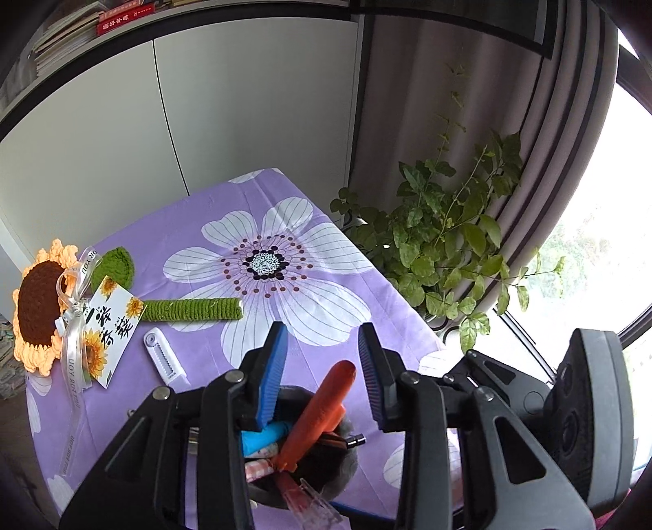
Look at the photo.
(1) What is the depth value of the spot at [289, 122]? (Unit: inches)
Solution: 23.6 in
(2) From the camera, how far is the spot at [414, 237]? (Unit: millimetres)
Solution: 514 mm
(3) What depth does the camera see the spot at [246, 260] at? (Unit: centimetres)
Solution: 29.2 cm
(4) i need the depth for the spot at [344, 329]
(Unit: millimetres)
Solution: 247 mm
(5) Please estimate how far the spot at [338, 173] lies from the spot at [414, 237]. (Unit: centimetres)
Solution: 45.6 cm
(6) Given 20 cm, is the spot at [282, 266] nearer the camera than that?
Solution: no
